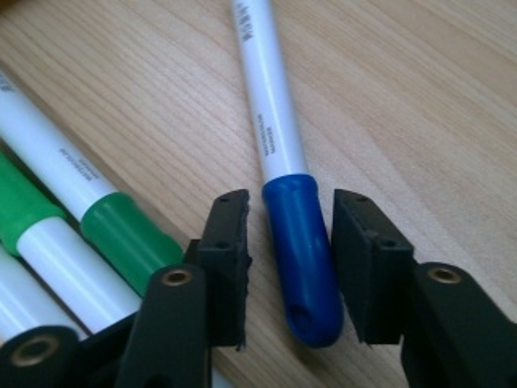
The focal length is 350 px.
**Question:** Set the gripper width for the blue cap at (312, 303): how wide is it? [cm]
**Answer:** 1.3 centimetres.

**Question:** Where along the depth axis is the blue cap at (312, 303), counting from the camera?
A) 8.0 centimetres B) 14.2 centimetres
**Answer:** A) 8.0 centimetres

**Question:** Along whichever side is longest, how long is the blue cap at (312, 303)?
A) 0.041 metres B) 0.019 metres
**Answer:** A) 0.041 metres

